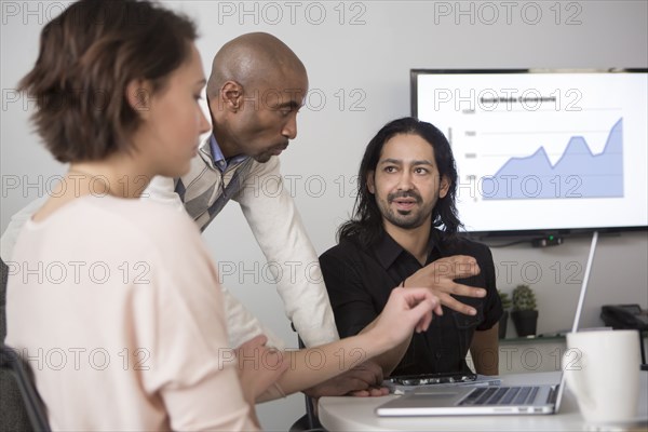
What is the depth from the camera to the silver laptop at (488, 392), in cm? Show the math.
Edge pixels: (375, 412), (597, 232)
Actual size across the line of sight ≈ 40.8 cm
Size in pixels = √((597 - 375)² + (412 - 232)²) = 286 px
Focal length ≈ 850 px
Distance from the camera = focal length · actual size / size in pixels = 850 · 40.8 / 286 = 121.3 cm
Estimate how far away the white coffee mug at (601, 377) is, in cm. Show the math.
Edge pixels: (601, 330), (601, 424)
Actual size across the line of sight ≈ 11.3 cm
Size in pixels = 424 - 330 = 94 px
Distance from the camera = focal length · actual size / size in pixels = 850 · 11.3 / 94 = 102.2 cm
